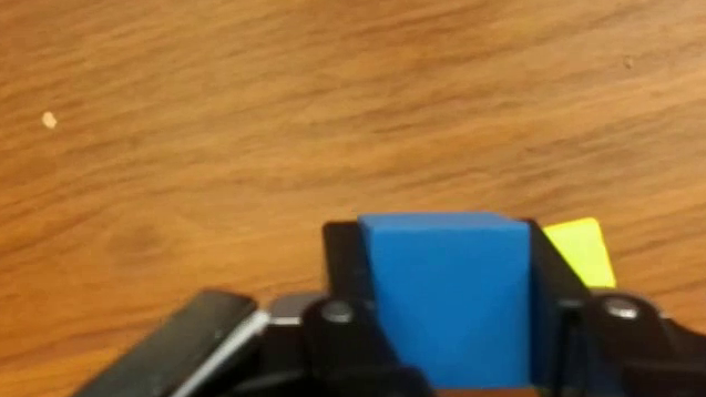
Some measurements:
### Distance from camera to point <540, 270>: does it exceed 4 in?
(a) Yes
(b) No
a

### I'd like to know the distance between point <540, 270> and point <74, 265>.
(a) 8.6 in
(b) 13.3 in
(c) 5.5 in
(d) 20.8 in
c

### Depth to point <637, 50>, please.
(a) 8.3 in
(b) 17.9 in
a

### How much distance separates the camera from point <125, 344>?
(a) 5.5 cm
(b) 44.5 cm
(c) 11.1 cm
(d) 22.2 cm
d

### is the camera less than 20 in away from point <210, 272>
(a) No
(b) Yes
b

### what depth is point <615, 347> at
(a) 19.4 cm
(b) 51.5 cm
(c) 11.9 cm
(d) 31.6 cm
c

